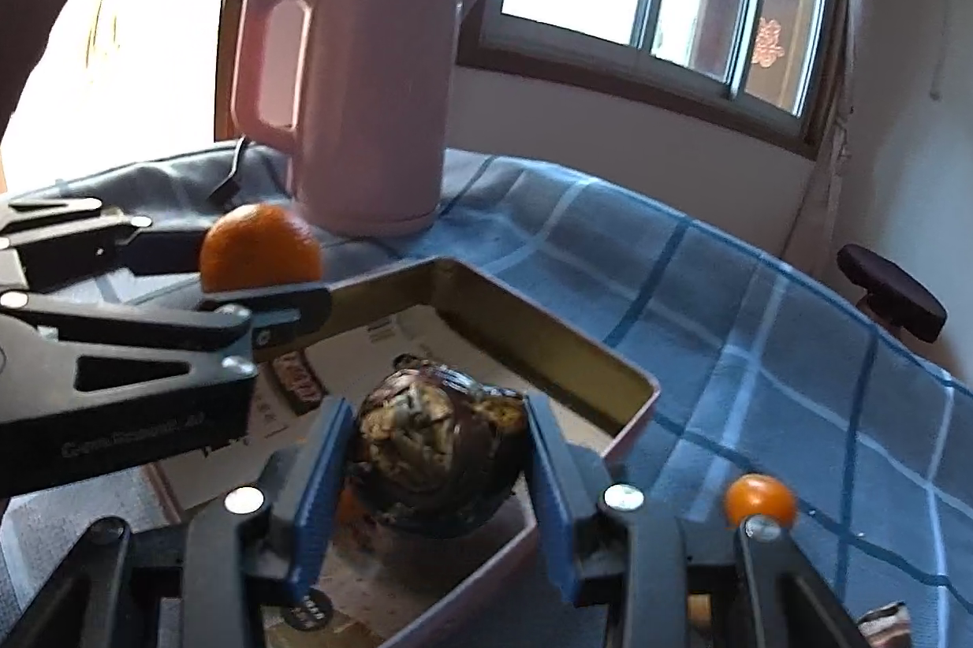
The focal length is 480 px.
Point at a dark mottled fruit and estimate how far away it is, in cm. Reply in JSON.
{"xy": [431, 446], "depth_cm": 9.5}
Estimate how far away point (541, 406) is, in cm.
10.7
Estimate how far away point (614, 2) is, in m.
1.203
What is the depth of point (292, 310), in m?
0.146
